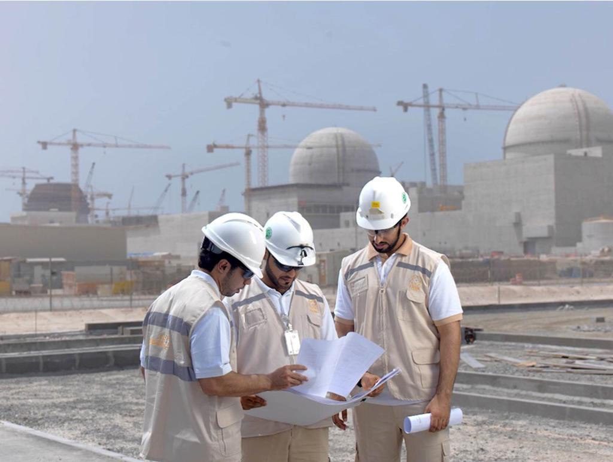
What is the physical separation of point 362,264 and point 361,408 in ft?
2.27

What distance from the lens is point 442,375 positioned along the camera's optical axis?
13.5 ft

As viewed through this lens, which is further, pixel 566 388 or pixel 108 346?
pixel 108 346

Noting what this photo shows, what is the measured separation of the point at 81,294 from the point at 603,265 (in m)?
25.5

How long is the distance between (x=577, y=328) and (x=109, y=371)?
1142cm

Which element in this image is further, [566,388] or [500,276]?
[500,276]

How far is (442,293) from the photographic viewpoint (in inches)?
166

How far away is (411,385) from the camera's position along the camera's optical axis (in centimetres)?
415

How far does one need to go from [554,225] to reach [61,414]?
5296 cm

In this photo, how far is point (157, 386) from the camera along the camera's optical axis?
3496 mm

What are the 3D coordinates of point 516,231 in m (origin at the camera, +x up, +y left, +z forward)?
(-0.06, -14.29, 61.75)

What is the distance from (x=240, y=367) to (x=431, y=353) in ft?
2.90

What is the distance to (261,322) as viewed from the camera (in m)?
4.12

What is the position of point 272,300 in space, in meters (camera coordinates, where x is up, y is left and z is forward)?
(-0.32, 0.16, 4.19)

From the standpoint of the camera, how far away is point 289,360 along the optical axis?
4.12 m

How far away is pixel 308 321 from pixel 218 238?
0.84 metres

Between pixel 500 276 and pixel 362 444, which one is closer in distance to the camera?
pixel 362 444

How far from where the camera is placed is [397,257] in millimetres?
4320

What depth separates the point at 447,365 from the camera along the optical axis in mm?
4125

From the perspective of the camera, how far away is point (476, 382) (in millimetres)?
11555

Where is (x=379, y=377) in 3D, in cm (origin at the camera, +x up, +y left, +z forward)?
(-68, -34, 421)

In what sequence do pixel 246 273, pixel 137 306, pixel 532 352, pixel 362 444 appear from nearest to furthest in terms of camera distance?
pixel 246 273
pixel 362 444
pixel 532 352
pixel 137 306

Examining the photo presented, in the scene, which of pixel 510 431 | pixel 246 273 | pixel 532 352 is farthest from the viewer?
pixel 532 352
